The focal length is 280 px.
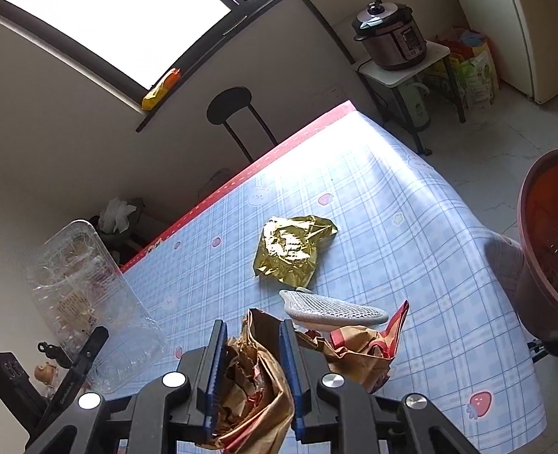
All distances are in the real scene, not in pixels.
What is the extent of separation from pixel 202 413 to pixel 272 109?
1462 mm

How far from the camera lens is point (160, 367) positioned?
0.511m

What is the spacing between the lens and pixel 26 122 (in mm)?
989

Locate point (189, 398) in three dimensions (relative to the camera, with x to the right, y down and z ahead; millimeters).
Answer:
(-24, 47, 64)

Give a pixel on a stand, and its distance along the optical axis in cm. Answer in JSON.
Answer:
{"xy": [392, 76], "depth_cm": 98.7}

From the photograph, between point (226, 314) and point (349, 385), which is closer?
point (349, 385)

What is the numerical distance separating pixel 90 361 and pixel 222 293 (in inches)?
11.88

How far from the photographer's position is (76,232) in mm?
251

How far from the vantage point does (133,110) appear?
3.912 feet

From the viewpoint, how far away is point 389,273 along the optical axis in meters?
0.324

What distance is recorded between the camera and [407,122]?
1.148 metres

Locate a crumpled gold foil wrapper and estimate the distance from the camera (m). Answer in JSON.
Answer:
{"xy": [291, 246], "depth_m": 0.428}

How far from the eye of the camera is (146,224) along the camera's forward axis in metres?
1.513

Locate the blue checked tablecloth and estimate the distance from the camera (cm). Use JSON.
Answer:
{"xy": [412, 234], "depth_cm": 31.7}

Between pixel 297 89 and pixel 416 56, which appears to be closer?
pixel 416 56

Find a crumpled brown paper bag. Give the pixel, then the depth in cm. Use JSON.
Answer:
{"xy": [252, 390], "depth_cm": 9.2}

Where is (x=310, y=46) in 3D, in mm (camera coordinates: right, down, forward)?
(176, -881, 1166)

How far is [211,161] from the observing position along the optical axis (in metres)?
1.489

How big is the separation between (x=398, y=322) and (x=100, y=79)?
1561 millimetres

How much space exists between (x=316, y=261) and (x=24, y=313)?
1440 millimetres

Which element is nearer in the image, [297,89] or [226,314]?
[226,314]
